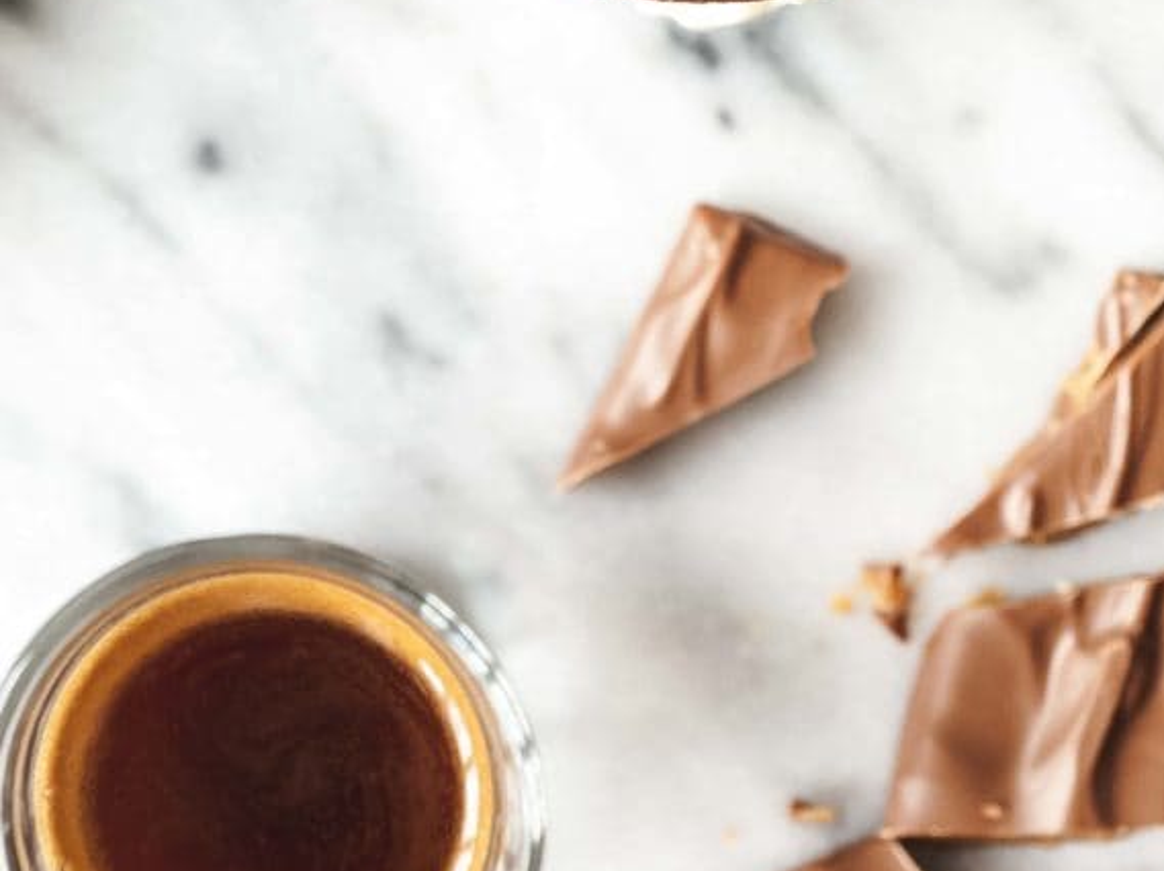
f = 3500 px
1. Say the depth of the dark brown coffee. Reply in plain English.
I'd say 0.340m.
